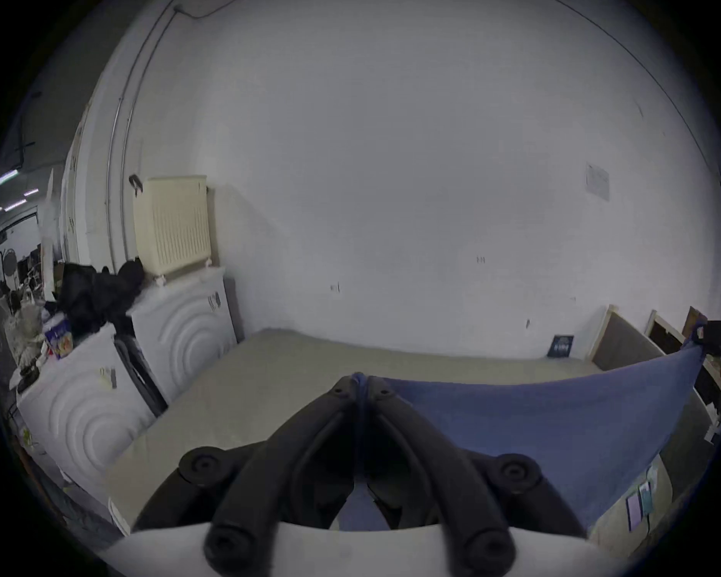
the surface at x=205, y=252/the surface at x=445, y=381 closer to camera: The surface at x=445, y=381.
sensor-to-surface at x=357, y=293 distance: 100 cm.
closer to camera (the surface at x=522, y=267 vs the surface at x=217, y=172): The surface at x=522, y=267.
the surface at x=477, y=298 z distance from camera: 89 cm.
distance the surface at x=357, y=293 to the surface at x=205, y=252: 84 cm.
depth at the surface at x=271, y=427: 56 cm.
